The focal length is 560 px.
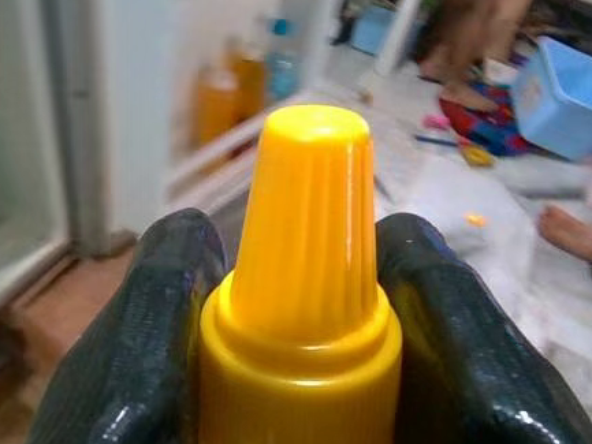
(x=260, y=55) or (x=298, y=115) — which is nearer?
(x=298, y=115)

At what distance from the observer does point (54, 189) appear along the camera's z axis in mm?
669

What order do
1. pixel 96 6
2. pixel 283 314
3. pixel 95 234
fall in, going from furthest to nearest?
1. pixel 95 234
2. pixel 96 6
3. pixel 283 314

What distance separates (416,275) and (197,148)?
720mm

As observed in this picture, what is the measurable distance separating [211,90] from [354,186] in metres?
0.685

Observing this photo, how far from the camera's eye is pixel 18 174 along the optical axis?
67.5 cm

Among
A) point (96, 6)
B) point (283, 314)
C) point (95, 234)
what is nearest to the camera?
point (283, 314)

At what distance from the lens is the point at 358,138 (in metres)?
0.068

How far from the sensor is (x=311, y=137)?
6.4cm

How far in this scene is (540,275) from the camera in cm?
124.1

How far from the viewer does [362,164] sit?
0.225ft

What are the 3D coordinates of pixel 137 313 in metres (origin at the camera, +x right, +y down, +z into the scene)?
(-0.019, 0.011, 0.066)

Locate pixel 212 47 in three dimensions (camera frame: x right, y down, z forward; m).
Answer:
(-0.108, -0.226, 0.696)

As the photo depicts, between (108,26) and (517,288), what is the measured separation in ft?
3.250

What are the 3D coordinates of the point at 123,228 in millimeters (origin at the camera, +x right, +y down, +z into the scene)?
(-233, 9, 723)

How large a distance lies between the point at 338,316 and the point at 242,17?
69.9 centimetres

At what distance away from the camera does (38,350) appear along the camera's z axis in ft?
2.414

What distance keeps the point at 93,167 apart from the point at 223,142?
17.4cm

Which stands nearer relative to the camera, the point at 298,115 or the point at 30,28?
the point at 298,115

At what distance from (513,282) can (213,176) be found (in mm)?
759

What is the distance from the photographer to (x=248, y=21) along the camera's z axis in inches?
28.29

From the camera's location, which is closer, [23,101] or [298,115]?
[298,115]

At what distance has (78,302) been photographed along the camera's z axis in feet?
2.378
